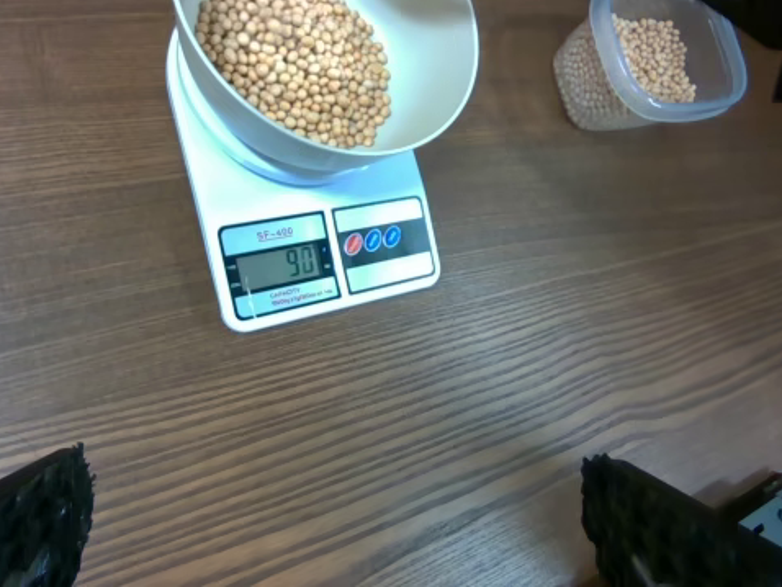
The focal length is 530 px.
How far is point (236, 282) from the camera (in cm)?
30.4
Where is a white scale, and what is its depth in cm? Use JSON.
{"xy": [321, 244], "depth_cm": 32.8}
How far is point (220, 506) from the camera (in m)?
0.30
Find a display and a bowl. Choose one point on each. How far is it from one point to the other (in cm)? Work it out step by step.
Display: pixel (280, 267), depth ≈ 31.6 cm
Bowl: pixel (426, 31), depth ≈ 32.1 cm
Difference in the image plane ≈ 16.8 cm
Depth difference = 32.1 − 31.6 = 0.5 cm
Distance = √(difference in the image plane² + depth difference²) = √(16.8² + 0.5²) = 16.8 cm
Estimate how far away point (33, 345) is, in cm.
27.4
